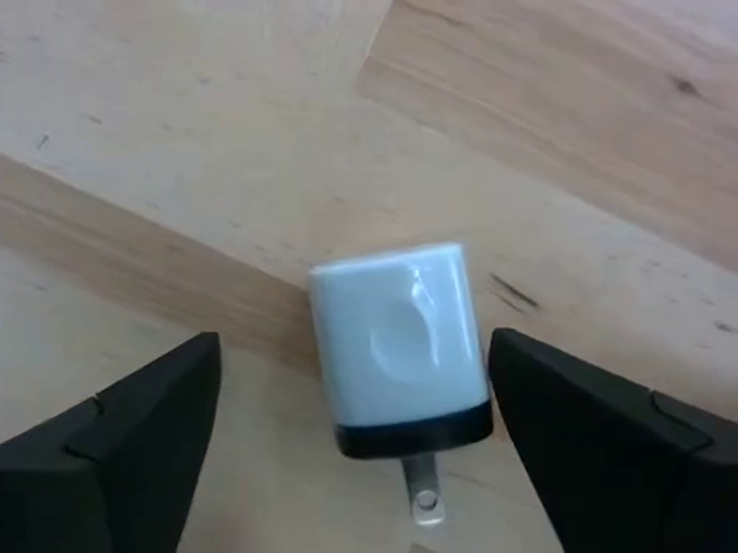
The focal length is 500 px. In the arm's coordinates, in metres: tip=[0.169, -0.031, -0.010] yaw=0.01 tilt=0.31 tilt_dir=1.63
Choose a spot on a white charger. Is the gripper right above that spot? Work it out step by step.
White charger: pixel (392, 301)
Going straight down, the gripper lands at: (370, 361)
Offset right in the image ~ 0.003 m
Offset up in the image ~ 0.015 m
Image right, in the arm's axes = (cos(yaw), sin(yaw)) = (cos(0.01), sin(0.01)) = (1.000, 0.010)
Image up, in the arm's axes = (-sin(yaw), cos(yaw)) = (-0.010, 1.000)
Move = offset right * image right + offset up * image up = 0.003 * (1.000, 0.010) + 0.015 * (-0.010, 1.000) = (0.003, 0.015) m
New position = tip + move = (0.169, -0.031) + (0.003, 0.015) = (0.172, -0.016) m
Length of the move = sqrt(0.003**2 + 0.015**2) = 0.015 m
Lined up (within 0.02 m)? 0.015 < 0.02, so yes
